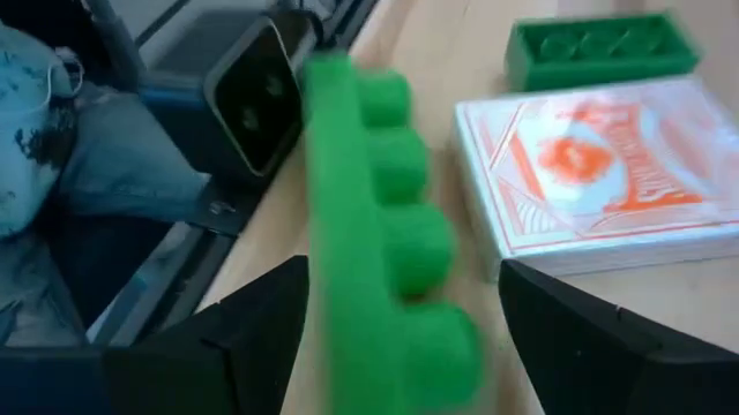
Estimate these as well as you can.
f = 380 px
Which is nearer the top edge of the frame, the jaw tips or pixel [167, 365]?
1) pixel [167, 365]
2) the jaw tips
2) the jaw tips
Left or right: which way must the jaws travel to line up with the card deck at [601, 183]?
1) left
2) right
2) right
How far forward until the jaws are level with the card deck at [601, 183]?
2.0 centimetres
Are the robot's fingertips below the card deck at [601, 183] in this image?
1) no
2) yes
2) yes
